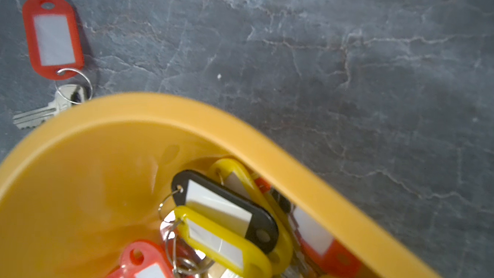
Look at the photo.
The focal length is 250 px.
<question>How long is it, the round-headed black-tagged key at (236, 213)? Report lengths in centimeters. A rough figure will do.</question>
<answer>about 5 centimeters</answer>
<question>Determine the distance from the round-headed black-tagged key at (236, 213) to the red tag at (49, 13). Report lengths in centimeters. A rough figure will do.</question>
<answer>about 14 centimeters</answer>
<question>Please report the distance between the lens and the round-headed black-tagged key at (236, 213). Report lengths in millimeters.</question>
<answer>about 94 millimeters</answer>
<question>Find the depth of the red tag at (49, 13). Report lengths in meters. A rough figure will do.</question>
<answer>about 0.13 meters</answer>
